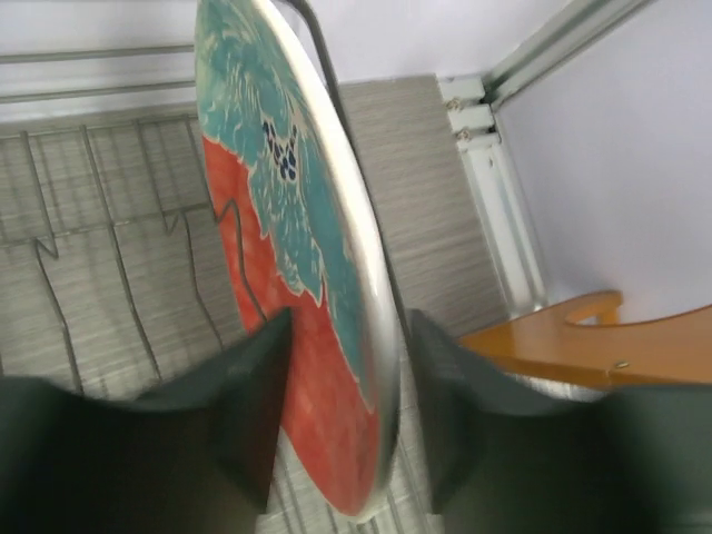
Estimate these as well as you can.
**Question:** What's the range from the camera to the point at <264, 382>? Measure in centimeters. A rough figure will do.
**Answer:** 10 cm

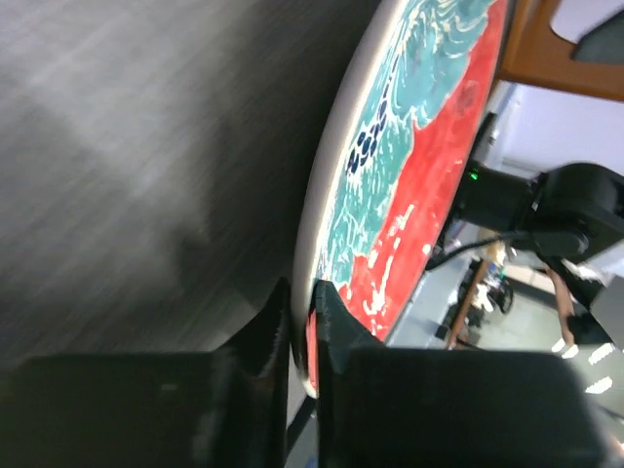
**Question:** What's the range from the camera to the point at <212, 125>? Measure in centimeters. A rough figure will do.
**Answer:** 10 cm

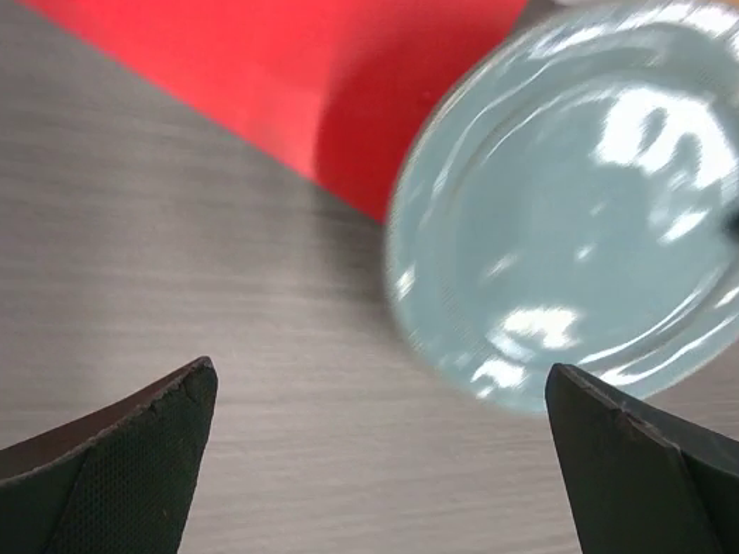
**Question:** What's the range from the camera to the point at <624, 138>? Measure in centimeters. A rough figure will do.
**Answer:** 25 cm

